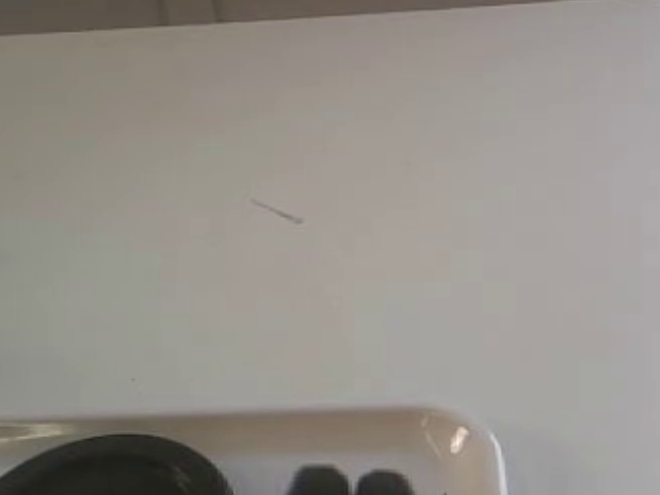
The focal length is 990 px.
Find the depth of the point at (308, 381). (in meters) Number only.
0.391
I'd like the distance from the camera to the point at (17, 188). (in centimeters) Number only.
56.0
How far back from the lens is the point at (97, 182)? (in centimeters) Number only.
55.5
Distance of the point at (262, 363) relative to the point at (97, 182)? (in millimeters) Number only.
200
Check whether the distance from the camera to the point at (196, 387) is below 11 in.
no
